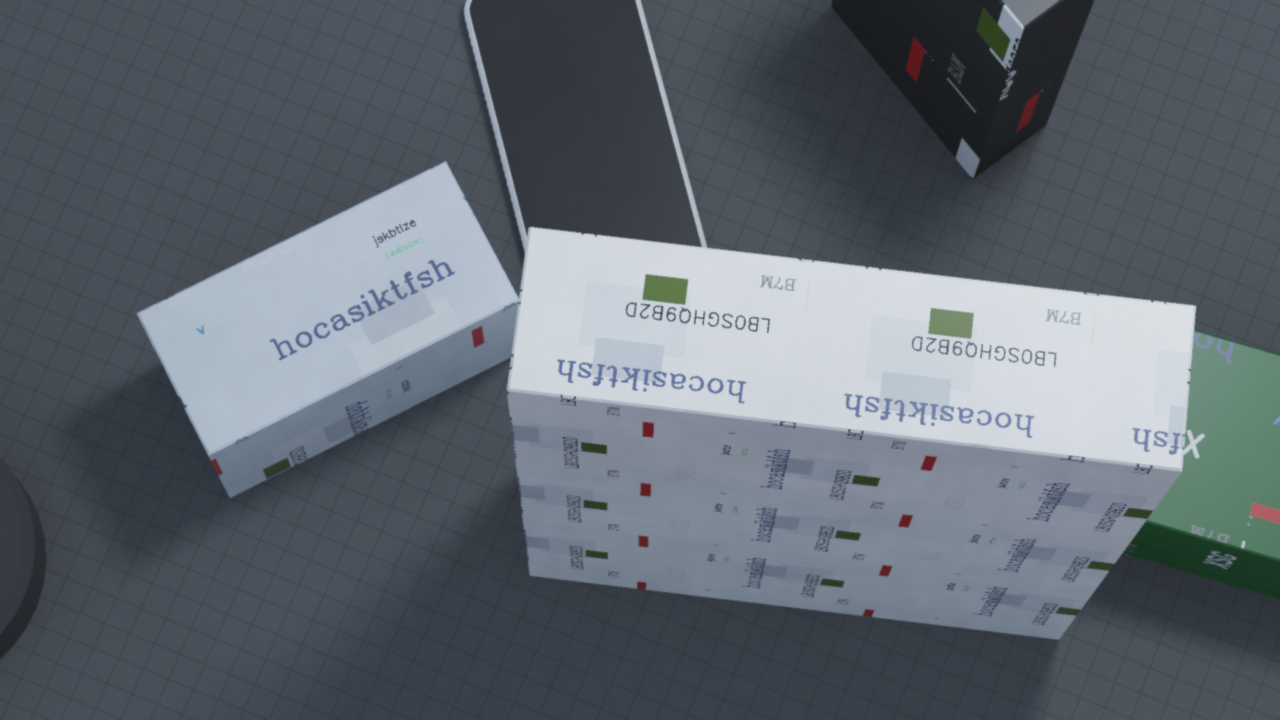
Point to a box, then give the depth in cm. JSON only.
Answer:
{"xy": [336, 329], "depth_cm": 128.2}

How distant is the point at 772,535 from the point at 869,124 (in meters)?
0.24

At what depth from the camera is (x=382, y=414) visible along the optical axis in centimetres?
134.1

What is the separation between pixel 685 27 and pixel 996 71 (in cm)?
17.4

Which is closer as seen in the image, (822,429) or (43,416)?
(822,429)

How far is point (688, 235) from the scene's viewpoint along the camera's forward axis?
1.36m

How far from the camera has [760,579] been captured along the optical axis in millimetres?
1287

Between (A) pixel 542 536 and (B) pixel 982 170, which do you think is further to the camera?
(B) pixel 982 170

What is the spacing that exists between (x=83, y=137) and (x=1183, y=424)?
1.716 ft

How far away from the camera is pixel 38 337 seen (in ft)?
4.46

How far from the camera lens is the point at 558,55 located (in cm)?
138.1

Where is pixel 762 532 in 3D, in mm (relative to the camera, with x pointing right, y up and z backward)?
(43, -60, -1204)

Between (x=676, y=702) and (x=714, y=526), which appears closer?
(x=714, y=526)

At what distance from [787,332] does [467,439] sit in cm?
32.1

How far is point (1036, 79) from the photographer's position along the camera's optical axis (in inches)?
50.98

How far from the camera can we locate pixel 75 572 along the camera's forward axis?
4.382 feet

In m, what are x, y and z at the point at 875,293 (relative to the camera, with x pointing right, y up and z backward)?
(0.072, 0.020, -1.055)

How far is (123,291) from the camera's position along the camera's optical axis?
1.36m
